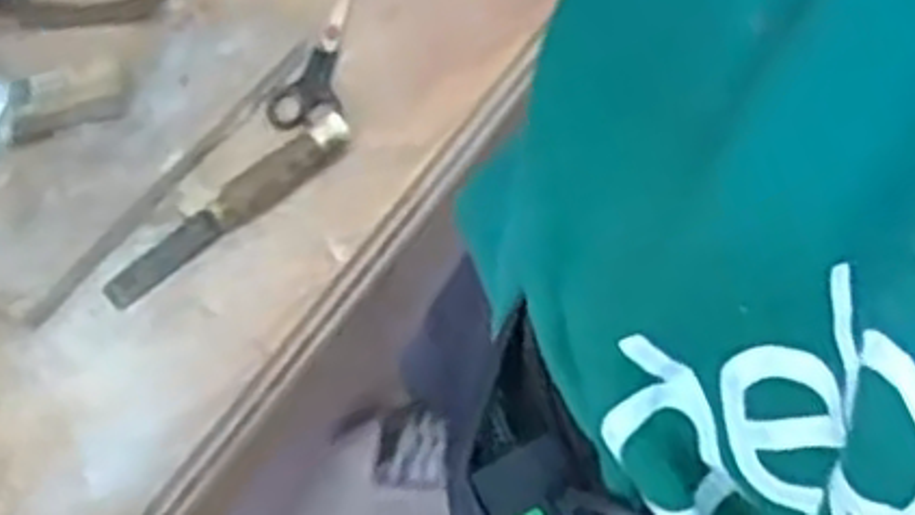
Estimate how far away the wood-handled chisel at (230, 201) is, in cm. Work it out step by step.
Edge pixels: (107, 297), (346, 125)
True size ≈ 21.9 cm
Apparent size = sqrt((346 - 107)^2 + (297 - 125)^2) = 294 px
Focal length ≈ 1260 px
Distance from the camera = focal length * true size / apparent size = 1260 * 21.9 / 294 = 93.9 cm
